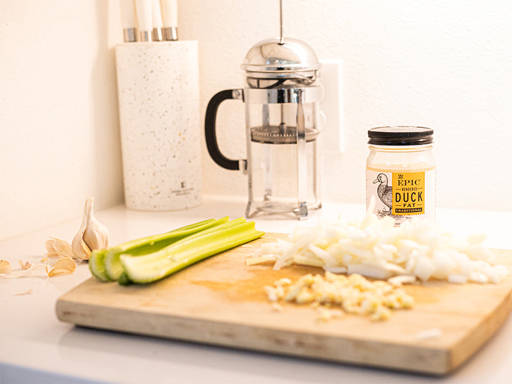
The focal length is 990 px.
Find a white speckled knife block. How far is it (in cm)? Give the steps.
Pixel: (159, 123)
Edge pixels: (155, 43), (163, 209)
Apparent size = √((163 − 155)² + (209 − 43)²) = 166 px
Actual size ≈ 21.3 cm
Depth = focal length × actual size ÷ apparent size = 990 × 21.3 ÷ 166 = 127.0 cm
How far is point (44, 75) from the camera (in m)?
1.188
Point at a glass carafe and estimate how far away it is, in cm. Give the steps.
Pixel: (276, 129)
Edge pixels: (276, 40), (278, 216)
Apparent size = √((278 − 276)² + (216 − 40)²) = 176 px
Actual size ≈ 22.0 cm
Depth = focal length × actual size ÷ apparent size = 990 × 22.0 ÷ 176 = 123.8 cm
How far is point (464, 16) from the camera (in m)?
1.210
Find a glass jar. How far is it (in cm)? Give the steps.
Pixel: (400, 173)
Edge pixels: (397, 126), (406, 219)
Apparent size = √((406 − 397)² + (219 − 126)²) = 93 px
Actual size ≈ 9.9 cm
Depth = focal length × actual size ÷ apparent size = 990 × 9.9 ÷ 93 = 105.4 cm
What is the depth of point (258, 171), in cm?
127.5
